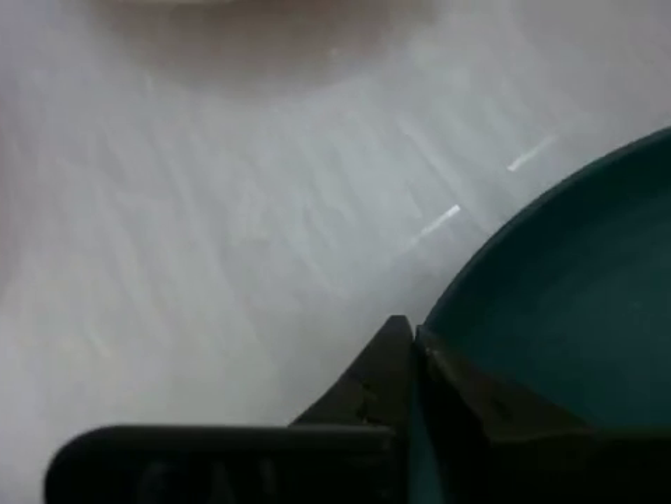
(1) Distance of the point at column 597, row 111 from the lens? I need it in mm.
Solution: 130mm
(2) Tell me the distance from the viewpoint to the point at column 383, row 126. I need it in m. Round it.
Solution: 0.14m
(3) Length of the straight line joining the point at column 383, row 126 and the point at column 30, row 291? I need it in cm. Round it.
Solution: 14cm
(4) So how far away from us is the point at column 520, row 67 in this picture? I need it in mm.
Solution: 136mm
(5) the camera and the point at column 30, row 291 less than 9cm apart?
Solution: No
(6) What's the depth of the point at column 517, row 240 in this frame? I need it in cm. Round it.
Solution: 11cm
